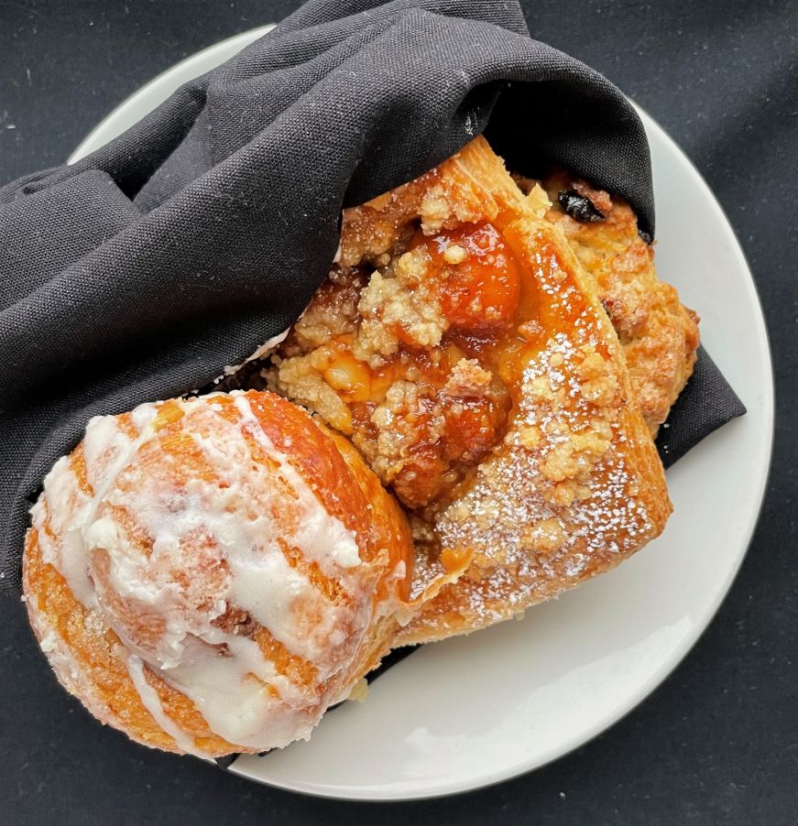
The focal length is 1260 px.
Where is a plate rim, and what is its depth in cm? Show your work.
Position in the image: (759, 485)
Edges: (237, 35), (655, 689)
Apparent size = sqrt((655 - 237)^2 + (689 - 35)^2) = 776 px
Actual size: about 22.6 cm
Distance from the camera = focal length * actual size / apparent size = 1260 * 22.6 / 776 = 36.7 cm
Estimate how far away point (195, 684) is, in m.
0.294
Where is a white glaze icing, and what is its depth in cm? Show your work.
Position in the image: (230, 564)
Edges: (90, 424), (323, 710)
Apparent size = sqrt((323 - 90)^2 + (710 - 424)^2) = 369 px
Actual size: about 8.4 cm
Distance from the camera = focal length * actual size / apparent size = 1260 * 8.4 / 369 = 28.7 cm
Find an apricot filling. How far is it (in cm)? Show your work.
Position in the image: (418, 355)
Edges: (366, 457), (486, 221)
Apparent size = sqrt((486 - 366)^2 + (457 - 221)^2) = 265 px
Actual size: about 6.6 cm
Distance from the camera = focal length * actual size / apparent size = 1260 * 6.6 / 265 = 31.4 cm
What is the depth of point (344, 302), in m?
0.321
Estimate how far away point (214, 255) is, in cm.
30.8
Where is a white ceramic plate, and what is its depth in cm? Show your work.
Position in the image: (586, 625)
Edges: (454, 790), (713, 197)
Apparent size = sqrt((713 - 454)^2 + (790 - 197)^2) = 647 px
Actual size: about 19.0 cm
Distance from the camera = focal length * actual size / apparent size = 1260 * 19.0 / 647 = 37.0 cm
